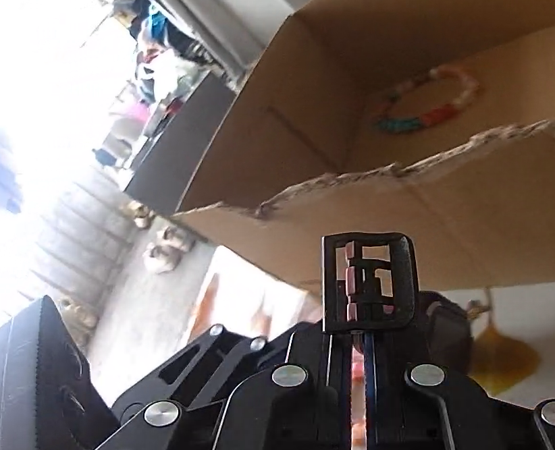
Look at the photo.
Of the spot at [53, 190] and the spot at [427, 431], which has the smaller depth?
the spot at [427, 431]
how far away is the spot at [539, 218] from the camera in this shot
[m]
0.14 m
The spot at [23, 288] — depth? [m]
2.08 m
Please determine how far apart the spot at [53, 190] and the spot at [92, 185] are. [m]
0.25 m
